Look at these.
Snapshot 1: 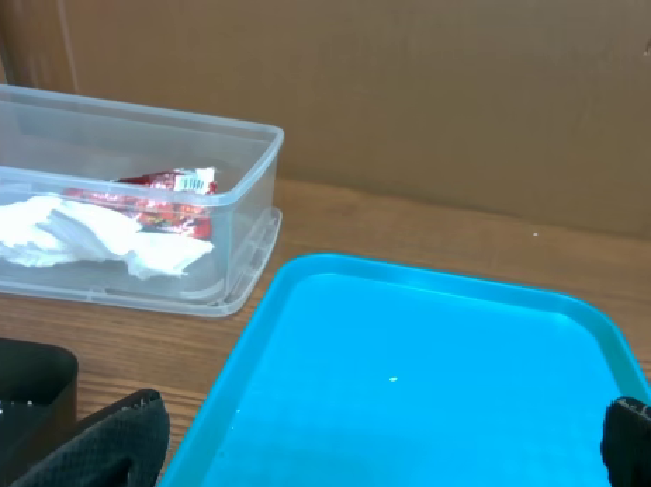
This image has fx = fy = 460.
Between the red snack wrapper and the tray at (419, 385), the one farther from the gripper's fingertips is the red snack wrapper.
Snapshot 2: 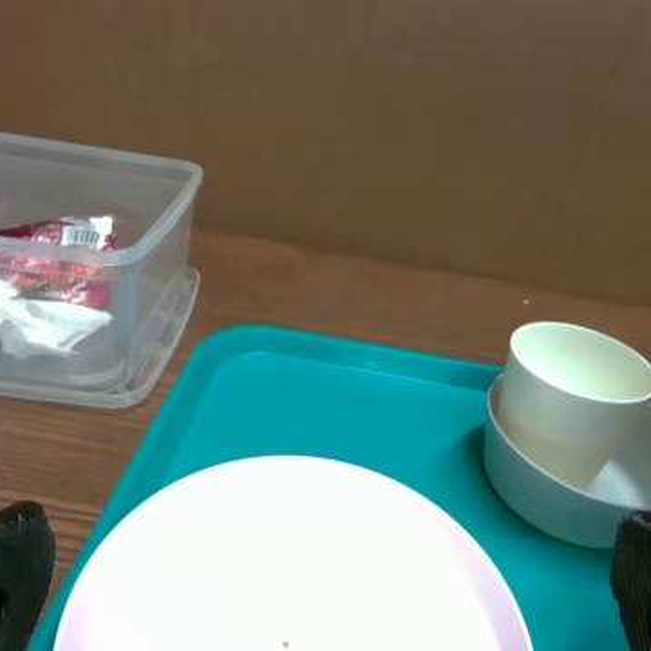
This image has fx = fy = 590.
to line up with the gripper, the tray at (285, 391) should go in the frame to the right.
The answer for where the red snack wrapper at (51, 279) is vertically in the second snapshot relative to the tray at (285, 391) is up.
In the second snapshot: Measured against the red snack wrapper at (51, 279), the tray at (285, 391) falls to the right in the image.
